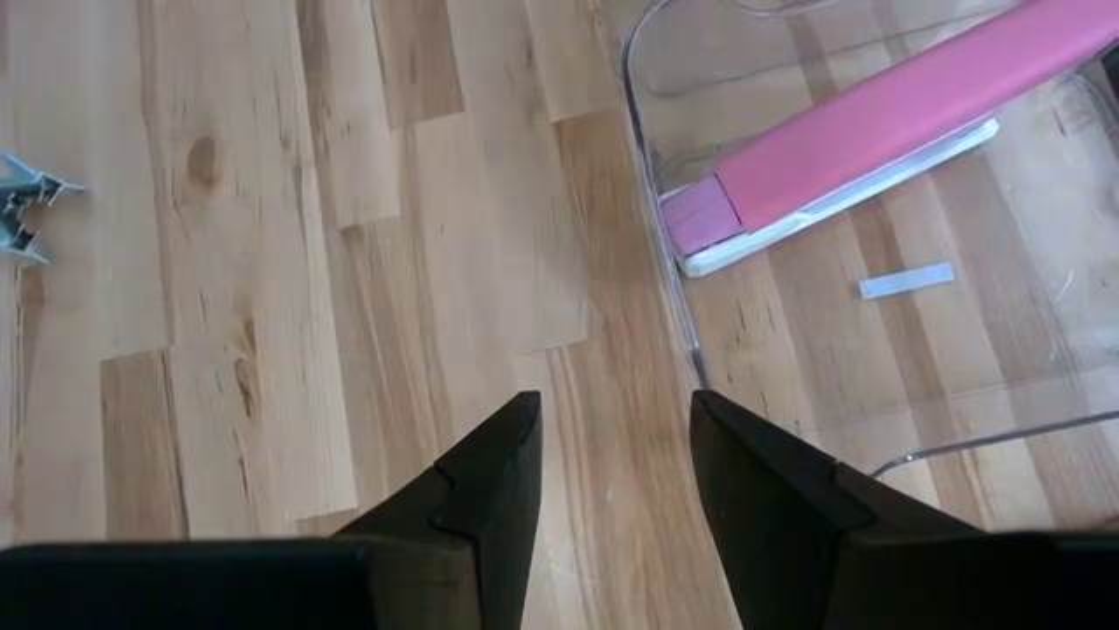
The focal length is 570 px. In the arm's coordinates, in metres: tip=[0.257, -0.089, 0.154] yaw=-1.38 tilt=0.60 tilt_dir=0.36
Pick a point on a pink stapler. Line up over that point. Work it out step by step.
Pink stapler: pixel (911, 116)
Where the gripper would land: (630, 434)
Gap right in the picture ≈ 0.108 m
Gap up in the picture ≈ 0.115 m
Picture right, in the arm's axes = (cos(yaw), sin(yaw)) = (cos(-1.38), sin(-1.38)) = (0.190, -0.982)
Picture up, in the arm's axes = (-sin(yaw), cos(yaw)) = (0.982, 0.190)
Move = gap right × picture right + gap up × picture up = 0.108 × (0.190, -0.982) + 0.115 × (0.982, 0.190) = (0.133, -0.084) m
New position = tip + move = (0.257, -0.089) + (0.133, -0.084) = (0.390, -0.173) m
Length of the move = √(0.133² + (-0.084)²) = 0.157 m
Lined up before the move (within 0.02 m)? 0.157 ≥ 0.02, so no
